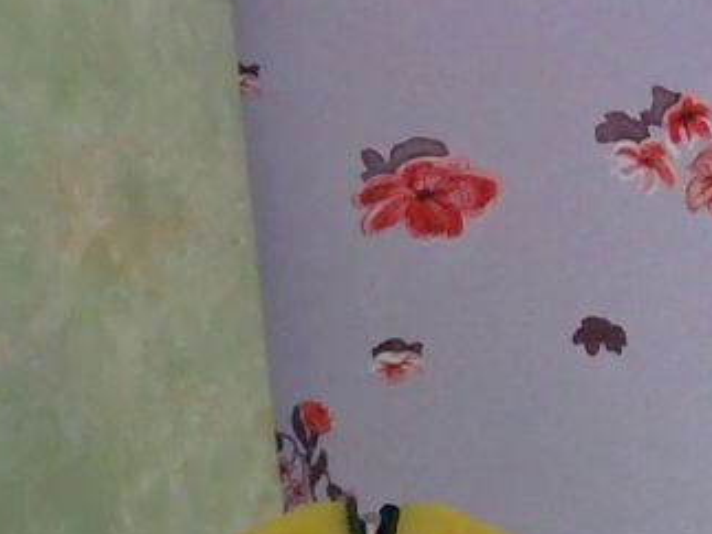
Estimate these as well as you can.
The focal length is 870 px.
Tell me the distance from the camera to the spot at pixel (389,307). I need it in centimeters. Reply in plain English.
The camera is 72.1 centimetres from the spot at pixel (389,307).
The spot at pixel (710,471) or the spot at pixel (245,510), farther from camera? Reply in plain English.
It's the spot at pixel (710,471).
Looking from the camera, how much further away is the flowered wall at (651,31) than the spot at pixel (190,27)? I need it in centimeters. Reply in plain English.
It's 12.5 centimetres deeper.
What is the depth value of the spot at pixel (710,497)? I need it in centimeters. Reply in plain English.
69.0 centimetres or so.
